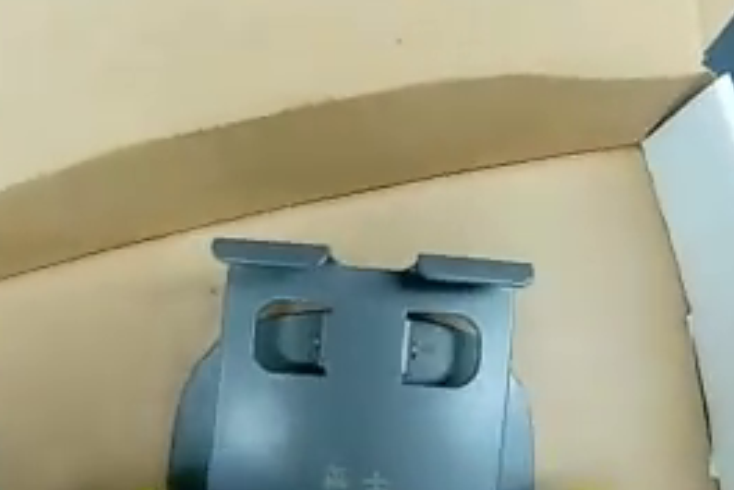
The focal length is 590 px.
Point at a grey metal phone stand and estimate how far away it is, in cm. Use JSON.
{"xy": [353, 455], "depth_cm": 10.8}
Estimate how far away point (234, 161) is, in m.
0.110
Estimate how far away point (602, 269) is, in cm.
13.0
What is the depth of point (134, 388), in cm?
13.0
